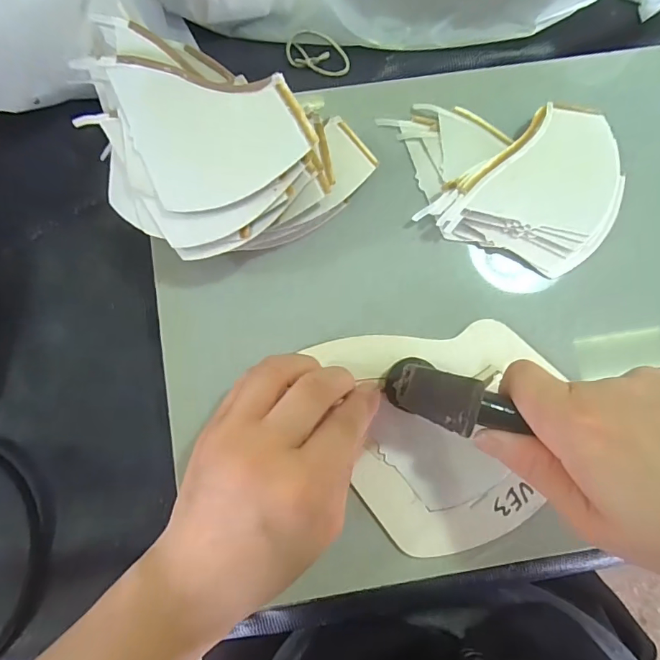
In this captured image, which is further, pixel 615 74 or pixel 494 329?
pixel 615 74

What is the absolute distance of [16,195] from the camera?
0.28m

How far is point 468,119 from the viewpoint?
0.882 ft

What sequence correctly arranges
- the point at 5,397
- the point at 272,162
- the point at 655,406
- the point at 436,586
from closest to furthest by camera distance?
the point at 655,406, the point at 272,162, the point at 5,397, the point at 436,586

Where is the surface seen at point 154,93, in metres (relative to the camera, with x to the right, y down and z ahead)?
(-0.085, -0.114, 0.218)

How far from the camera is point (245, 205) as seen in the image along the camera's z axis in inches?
8.64

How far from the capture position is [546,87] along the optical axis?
11.18 inches

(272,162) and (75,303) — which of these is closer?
(272,162)

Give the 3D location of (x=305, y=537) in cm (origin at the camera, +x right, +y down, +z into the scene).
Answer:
(-1.0, 8.7, 18.6)

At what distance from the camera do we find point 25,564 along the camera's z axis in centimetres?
25.0

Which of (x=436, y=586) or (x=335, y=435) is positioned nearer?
(x=335, y=435)

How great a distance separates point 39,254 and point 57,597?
0.655ft

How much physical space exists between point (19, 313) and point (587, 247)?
0.34 meters

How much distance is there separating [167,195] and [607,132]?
0.835 feet

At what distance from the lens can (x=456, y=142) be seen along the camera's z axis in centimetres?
26.7

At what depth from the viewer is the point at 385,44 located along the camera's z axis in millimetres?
298

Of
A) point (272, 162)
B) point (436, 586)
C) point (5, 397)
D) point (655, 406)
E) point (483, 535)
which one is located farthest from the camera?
point (436, 586)

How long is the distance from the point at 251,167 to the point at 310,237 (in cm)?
6.0

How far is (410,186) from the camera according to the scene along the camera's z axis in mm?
269

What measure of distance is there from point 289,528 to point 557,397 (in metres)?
0.12

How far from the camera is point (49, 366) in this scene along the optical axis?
0.27 m

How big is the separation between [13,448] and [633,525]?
0.31 meters

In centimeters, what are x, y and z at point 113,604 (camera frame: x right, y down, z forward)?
(-9.5, 12.0, 19.6)
